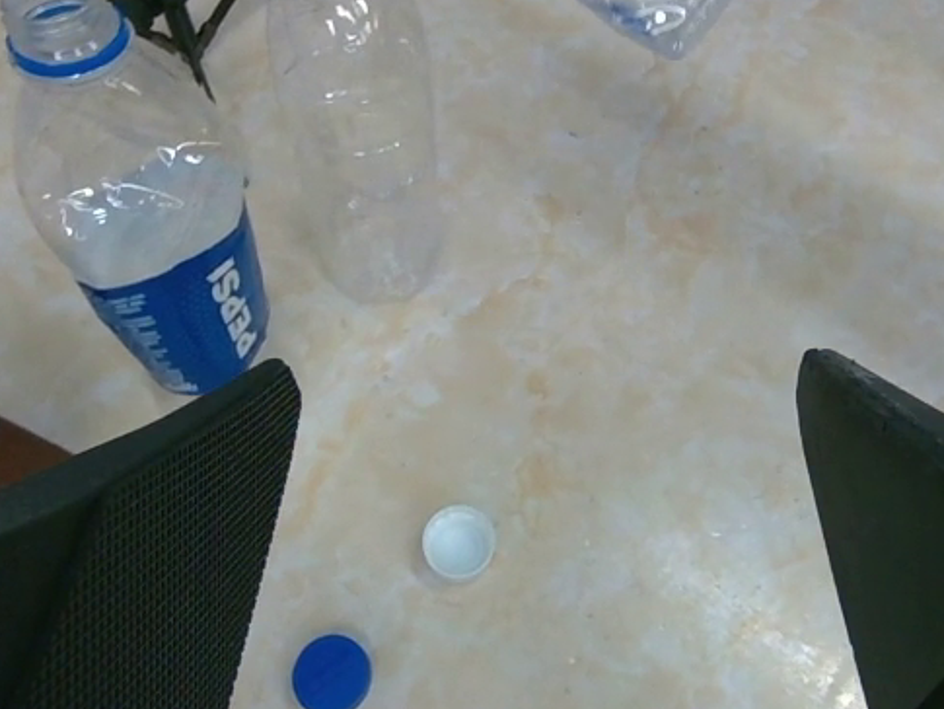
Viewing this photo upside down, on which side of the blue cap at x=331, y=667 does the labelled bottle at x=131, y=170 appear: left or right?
Right.

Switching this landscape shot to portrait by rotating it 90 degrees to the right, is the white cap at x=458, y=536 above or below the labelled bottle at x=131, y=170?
Below.

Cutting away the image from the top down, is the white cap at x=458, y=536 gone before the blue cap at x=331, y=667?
Yes.

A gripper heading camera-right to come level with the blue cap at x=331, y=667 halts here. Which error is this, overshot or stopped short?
Overshot.

